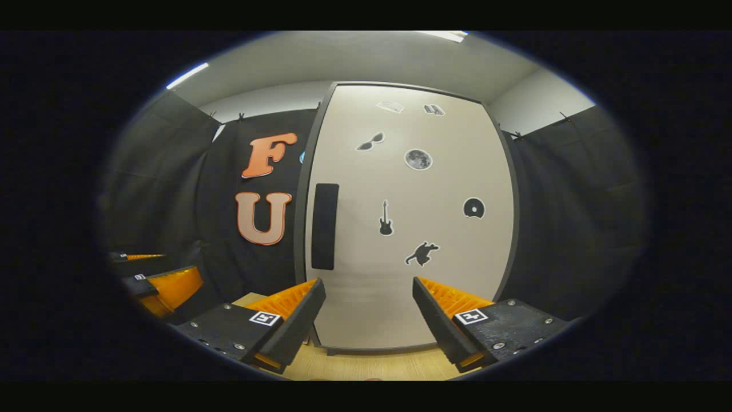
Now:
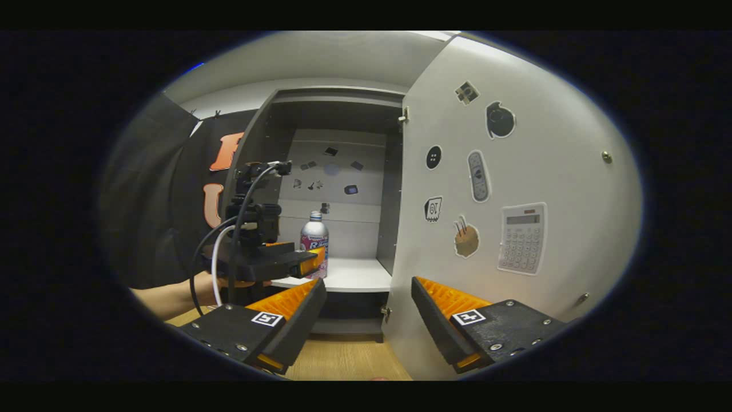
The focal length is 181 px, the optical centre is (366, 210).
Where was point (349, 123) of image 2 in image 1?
hidden
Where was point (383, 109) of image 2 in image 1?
hidden
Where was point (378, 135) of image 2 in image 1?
hidden
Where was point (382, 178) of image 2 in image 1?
hidden
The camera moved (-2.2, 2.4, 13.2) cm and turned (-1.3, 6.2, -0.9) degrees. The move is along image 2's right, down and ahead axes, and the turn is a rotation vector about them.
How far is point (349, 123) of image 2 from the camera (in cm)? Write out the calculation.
Match in image 1: hidden, so can't triangulate
Depth ~ 62.8 cm
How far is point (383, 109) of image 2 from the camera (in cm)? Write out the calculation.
Match in image 1: hidden, so can't triangulate
Depth ~ 48.2 cm
